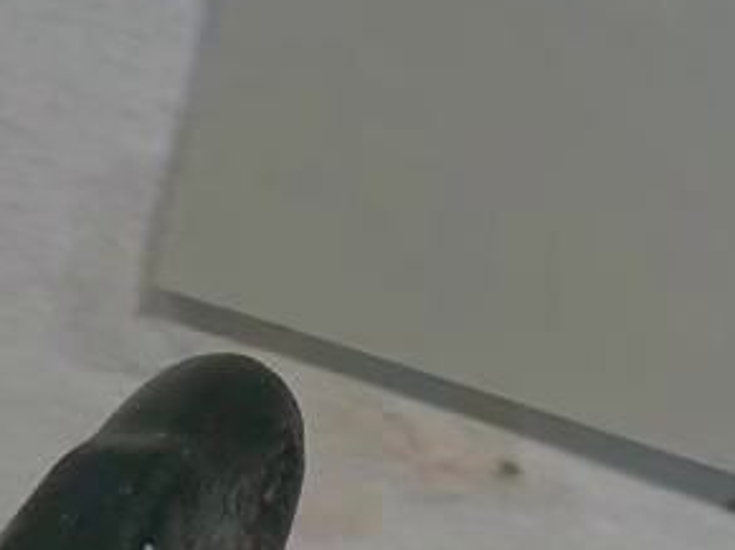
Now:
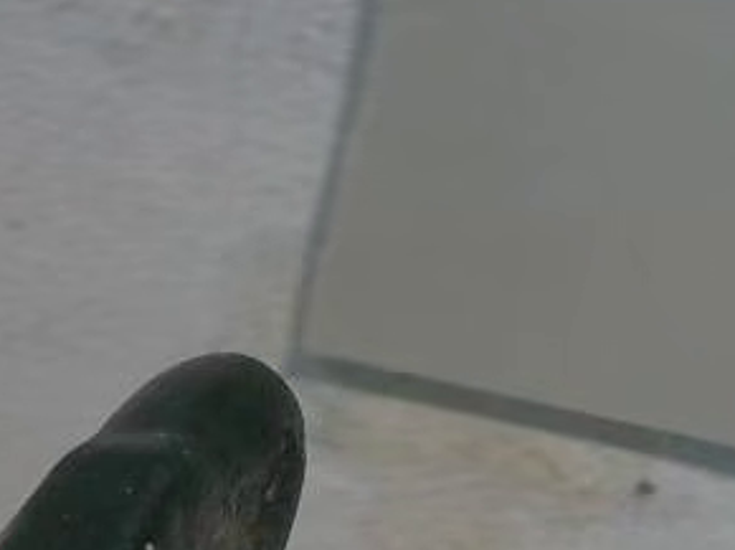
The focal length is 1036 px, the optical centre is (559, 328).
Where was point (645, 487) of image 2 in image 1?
[510, 468]
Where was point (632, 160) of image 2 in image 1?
[499, 107]
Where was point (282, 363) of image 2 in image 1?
[136, 299]
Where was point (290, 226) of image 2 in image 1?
[147, 153]
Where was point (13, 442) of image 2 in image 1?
out of view
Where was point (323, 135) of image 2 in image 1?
[181, 58]
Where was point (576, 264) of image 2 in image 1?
[440, 216]
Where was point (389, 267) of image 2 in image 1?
[246, 204]
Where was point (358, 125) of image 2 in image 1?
[217, 49]
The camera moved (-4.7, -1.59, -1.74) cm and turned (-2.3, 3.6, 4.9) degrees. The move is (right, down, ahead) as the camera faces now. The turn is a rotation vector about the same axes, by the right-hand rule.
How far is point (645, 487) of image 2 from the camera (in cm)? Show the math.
Same point in image 1: (510, 468)
Lens distortion: small
Without the rotation = (510, 468) rotated by (2.3, -3.6, -4.9) degrees = (455, 433)
Disparity in x = 455 - 645 = -190 px
Pixels from centre = 455 - 559 = -104 px
Depth = (focal length * move right - pixels from centre * move ahead) / disparity = (1036 * (-4.7) - (-104) * (-1.74)) / (-190) = (-4869.2 - 180.96) / (-190) = -5050.16 / (-190) = 26.6 cm
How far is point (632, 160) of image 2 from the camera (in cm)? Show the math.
Same point in image 1: (499, 107)
Lens distortion: small
Without the rotation = (499, 107) rotated by (2.3, -3.6, -4.9) degrees = (412, 70)
Disparity in x = 412 - 632 = -220 px
Pixels from centre = 412 - 559 = -147 px
Depth = (focal length * move right - pixels from centre * move ahead) / disparity = (1036 * (-4.7) - (-147) * (-1.74)) / (-220) = (-4869.2 - 255.78) / (-220) = -5124.98 / (-220) = 23.3 cm
